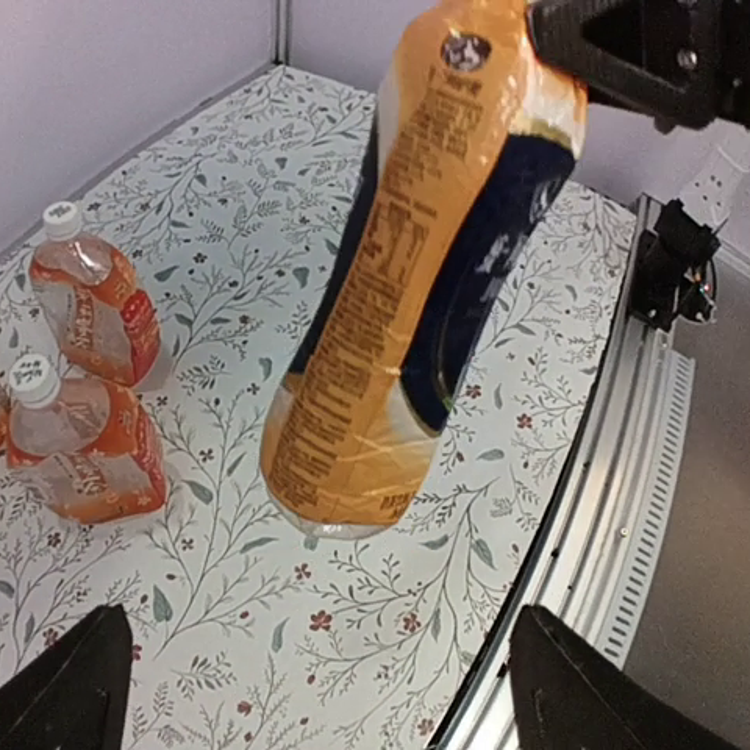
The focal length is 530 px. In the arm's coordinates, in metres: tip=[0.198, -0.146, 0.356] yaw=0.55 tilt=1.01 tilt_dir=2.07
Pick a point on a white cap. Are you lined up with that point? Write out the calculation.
White cap: at (33, 378)
Going straight down, the gripper lands at: (288, 661)
Gap right in the image ≈ -0.165 m
Gap up in the image ≈ 0.144 m
Image right, in the arm's axes = (cos(yaw), sin(yaw)) = (cos(0.55), sin(0.55)) = (0.853, 0.523)
Image up, in the arm's axes = (-sin(yaw), cos(yaw)) = (-0.523, 0.853)
Move = gap right × image right + gap up × image up = -0.165 × (0.853, 0.523) + 0.144 × (-0.523, 0.853) = (-0.216, 0.037) m
New position = tip + move = (0.198, -0.146) + (-0.216, 0.037) = (-0.018, -0.109) m
Length of the move = √((-0.216)² + 0.037²) = 0.219 m
Lined up (within 0.02 m)? 0.219 ≥ 0.02, so no
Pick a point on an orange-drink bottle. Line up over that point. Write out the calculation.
Orange-drink bottle: at (82, 436)
Going straight down, the gripper lands at: (288, 661)
Gap right in the image ≈ -0.144 m
Gap up in the image ≈ 0.131 m
Image right, in the arm's axes = (cos(yaw), sin(yaw)) = (cos(0.55), sin(0.55)) = (0.853, 0.523)
Image up, in the arm's axes = (-sin(yaw), cos(yaw)) = (-0.523, 0.853)
Move = gap right × image right + gap up × image up = -0.144 × (0.853, 0.523) + 0.131 × (-0.523, 0.853) = (-0.191, 0.036) m
New position = tip + move = (0.198, -0.146) + (-0.191, 0.036) = (0.007, -0.110) m
Length of the move = √((-0.191)² + 0.036²) = 0.194 m
Lined up before the move (within 0.02 m)? 0.194 ≥ 0.02, so no
